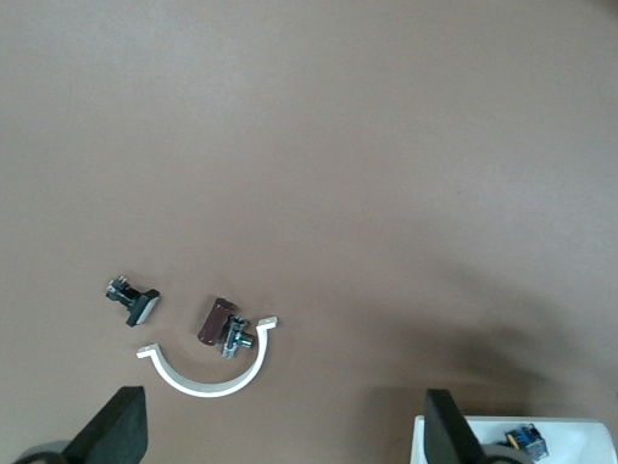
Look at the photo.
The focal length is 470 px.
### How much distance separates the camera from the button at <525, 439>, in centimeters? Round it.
60 centimeters

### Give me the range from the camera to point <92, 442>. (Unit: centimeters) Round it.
12 centimeters

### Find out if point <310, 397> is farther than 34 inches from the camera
no

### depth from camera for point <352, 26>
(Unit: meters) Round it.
0.60 meters

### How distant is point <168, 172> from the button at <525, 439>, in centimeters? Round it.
58 centimeters

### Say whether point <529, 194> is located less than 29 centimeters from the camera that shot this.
no

